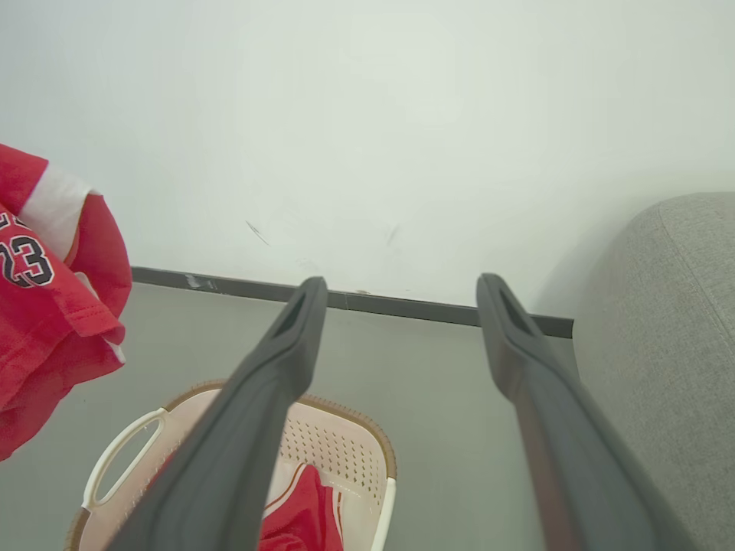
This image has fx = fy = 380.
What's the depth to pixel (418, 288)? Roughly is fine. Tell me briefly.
Looks like 656 mm.
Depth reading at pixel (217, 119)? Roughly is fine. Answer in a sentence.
I'd say 550 mm.
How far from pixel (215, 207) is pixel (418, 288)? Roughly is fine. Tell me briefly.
About 380 mm.
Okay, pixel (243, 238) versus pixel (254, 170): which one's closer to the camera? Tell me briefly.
Looks like pixel (254, 170).
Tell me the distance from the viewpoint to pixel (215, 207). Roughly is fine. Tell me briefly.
Looks like 667 mm.
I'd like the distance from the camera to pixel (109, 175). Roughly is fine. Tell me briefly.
688 mm.
